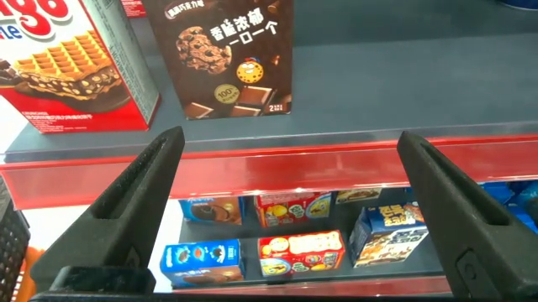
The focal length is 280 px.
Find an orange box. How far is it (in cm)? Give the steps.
Pixel: (301, 252)
Edges: (260, 257), (344, 249)
Apparent size = sqrt((344 - 260)^2 + (257 - 249)^2) = 84 px
Real size: about 13.9 cm
Depth = focal length * real size / apparent size = 280 * 13.9 / 84 = 46.3 cm
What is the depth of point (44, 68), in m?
0.179
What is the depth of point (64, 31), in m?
0.162
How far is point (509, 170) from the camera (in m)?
0.219
